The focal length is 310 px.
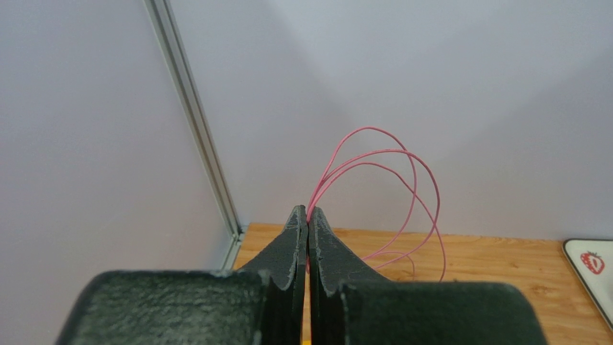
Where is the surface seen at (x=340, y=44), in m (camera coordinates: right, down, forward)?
(0.054, -0.241, 0.572)

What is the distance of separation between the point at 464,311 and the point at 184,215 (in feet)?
2.382

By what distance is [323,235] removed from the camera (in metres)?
0.105

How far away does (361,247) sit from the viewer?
0.833 meters

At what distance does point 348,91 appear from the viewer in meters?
0.625

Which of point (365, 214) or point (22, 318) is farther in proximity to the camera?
point (365, 214)

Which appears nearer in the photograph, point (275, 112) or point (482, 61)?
point (482, 61)

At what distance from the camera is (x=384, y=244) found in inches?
32.89

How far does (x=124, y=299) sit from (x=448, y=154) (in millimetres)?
729

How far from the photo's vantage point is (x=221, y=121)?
2.341ft

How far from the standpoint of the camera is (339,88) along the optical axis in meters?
0.624

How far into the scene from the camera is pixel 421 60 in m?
0.568

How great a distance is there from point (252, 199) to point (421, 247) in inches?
18.61

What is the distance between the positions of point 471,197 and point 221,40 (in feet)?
2.166

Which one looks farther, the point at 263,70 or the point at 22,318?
the point at 263,70

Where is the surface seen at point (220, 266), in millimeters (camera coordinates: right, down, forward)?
(-252, 253, 861)

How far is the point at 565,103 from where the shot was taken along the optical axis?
0.577 m
